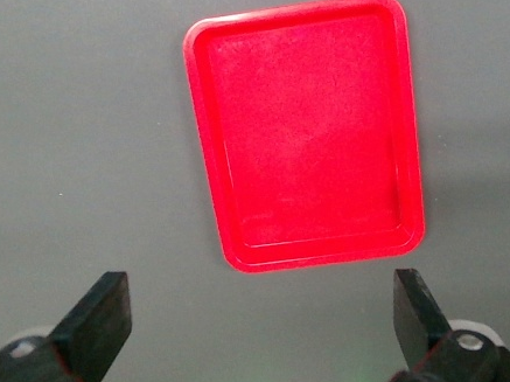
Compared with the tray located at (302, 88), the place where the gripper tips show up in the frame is lower.
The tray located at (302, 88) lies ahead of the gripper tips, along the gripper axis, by 0.42 meters.
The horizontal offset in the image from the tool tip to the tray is 0.02 meters to the right.
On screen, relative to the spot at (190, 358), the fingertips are higher.
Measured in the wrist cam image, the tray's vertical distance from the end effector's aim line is 0.08 meters up.
